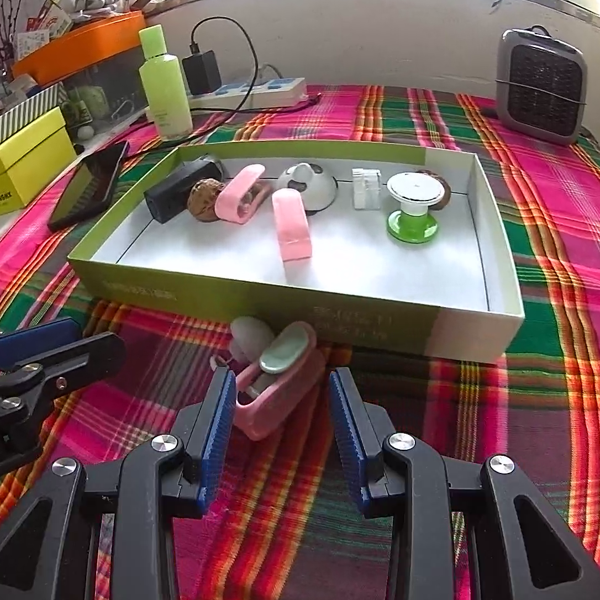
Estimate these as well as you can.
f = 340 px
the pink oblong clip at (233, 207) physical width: 0.027 m
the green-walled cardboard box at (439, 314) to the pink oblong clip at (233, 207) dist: 0.147 m
